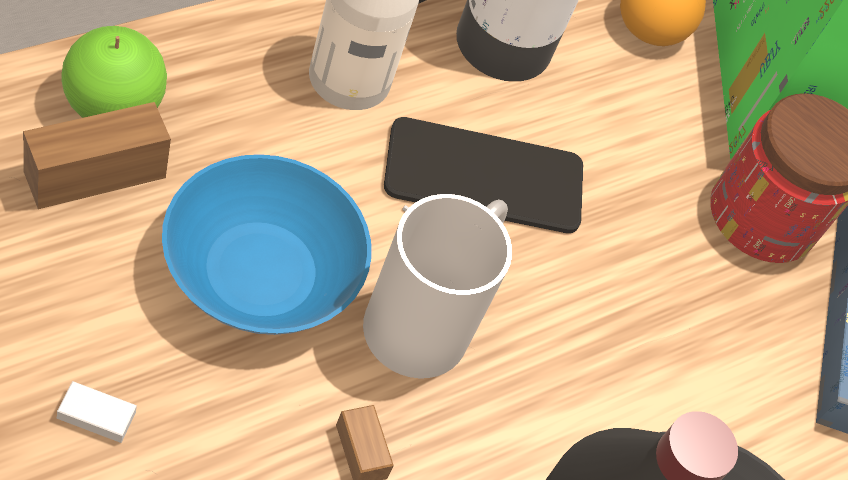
Tell me the distance between the block @ column 364, row 444 and the bowl @ column 266, row 244. Round it.
=> A straight line from the block @ column 364, row 444 to the bowl @ column 266, row 244 would be 0.16 m long.
Can you tell how far the bowl @ column 266, row 244 is from the camera? Round it.
=> The depth at the bowl @ column 266, row 244 is 0.98 m.
How far from the camera would you say the mug @ column 449, row 257 is? Round it.
=> From the viewpoint of this photo, the mug @ column 449, row 257 is 0.95 m away.
Distance between the spot at pixel column 439, row 365 and the mug @ column 449, row 257 please
Round it.
=> distance from the spot at pixel column 439, row 365 to the mug @ column 449, row 257 is roughly 0.07 m
Say how far the phone @ column 485, row 172 is from the spot at pixel column 382, row 120. Round it.
=> Measured in 3D, the distance from the phone @ column 485, row 172 to the spot at pixel column 382, row 120 is 0.08 m.
Which of these is closer to the viewer: the block @ column 364, row 444 or the phone @ column 485, row 172?
=> Between the block @ column 364, row 444 and the phone @ column 485, row 172, the one that comes first in depth is the block.
what depth is the spot at pixel column 382, row 120 at
Round it.
=> Looking through the camera, the spot at pixel column 382, row 120 is about 1.06 m away.
